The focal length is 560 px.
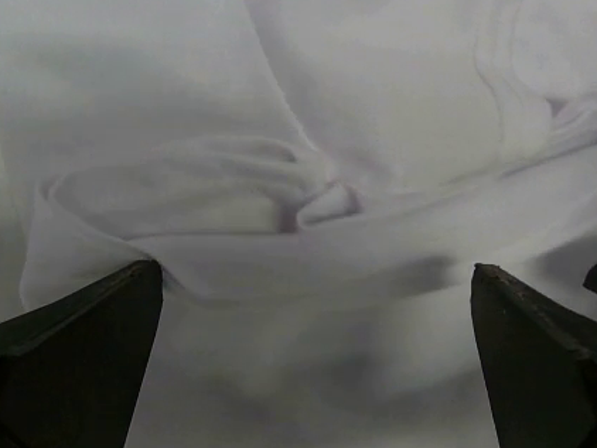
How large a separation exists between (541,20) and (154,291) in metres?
0.17

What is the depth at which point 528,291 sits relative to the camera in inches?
4.56

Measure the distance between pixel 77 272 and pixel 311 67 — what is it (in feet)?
0.31

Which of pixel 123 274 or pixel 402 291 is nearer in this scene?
pixel 123 274

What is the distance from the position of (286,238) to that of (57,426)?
9.5 cm

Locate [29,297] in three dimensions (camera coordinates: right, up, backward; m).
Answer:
(-0.079, -0.021, -0.167)

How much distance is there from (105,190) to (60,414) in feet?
0.27

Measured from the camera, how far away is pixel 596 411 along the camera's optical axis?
7.6 cm

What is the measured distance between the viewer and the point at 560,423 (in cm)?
8.8

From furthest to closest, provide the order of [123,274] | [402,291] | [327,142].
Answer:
[402,291] → [327,142] → [123,274]

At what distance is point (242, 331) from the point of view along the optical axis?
18.8 centimetres

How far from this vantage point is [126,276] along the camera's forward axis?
0.440ft

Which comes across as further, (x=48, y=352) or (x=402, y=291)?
(x=402, y=291)

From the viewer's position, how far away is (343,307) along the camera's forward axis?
0.20 meters

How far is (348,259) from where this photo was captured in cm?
19.2

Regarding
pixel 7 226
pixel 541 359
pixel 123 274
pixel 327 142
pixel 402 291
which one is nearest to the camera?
pixel 541 359

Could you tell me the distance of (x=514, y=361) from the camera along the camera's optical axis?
11.1 cm

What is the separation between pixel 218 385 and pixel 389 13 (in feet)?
0.45

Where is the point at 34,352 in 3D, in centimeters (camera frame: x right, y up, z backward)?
(-4.3, -2.1, -9.2)

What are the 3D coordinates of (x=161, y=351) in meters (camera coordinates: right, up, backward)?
(-0.044, -0.041, -0.182)

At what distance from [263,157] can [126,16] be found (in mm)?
57

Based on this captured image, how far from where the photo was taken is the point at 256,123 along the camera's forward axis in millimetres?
177
